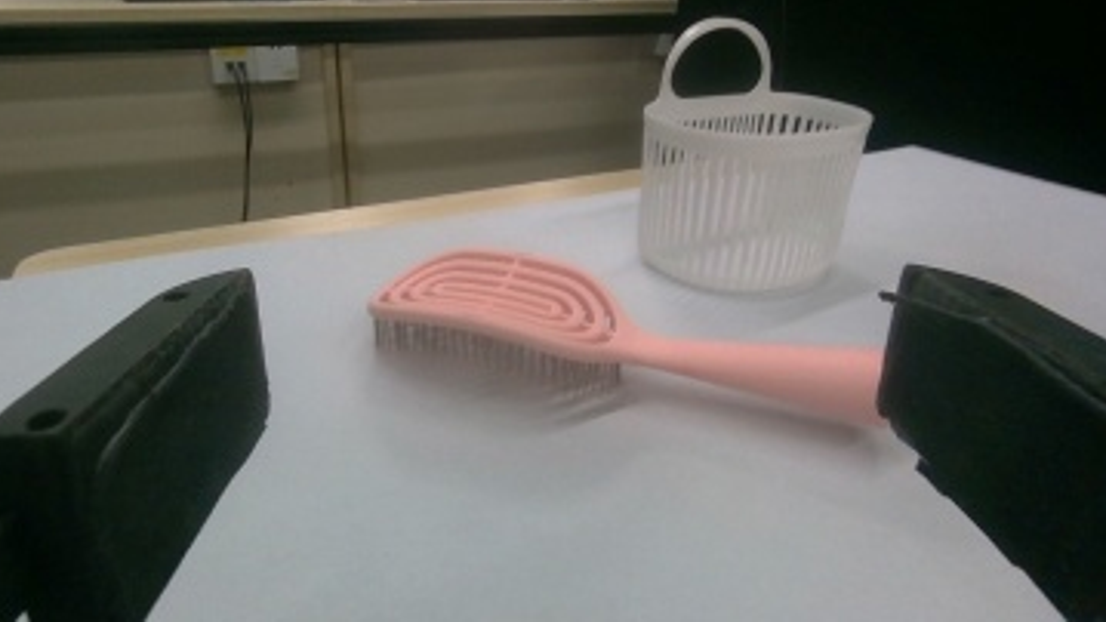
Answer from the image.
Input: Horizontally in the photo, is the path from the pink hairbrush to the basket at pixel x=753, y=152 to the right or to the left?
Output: right
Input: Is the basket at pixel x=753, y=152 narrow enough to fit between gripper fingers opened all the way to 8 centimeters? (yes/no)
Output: no
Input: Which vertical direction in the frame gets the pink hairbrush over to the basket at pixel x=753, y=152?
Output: up
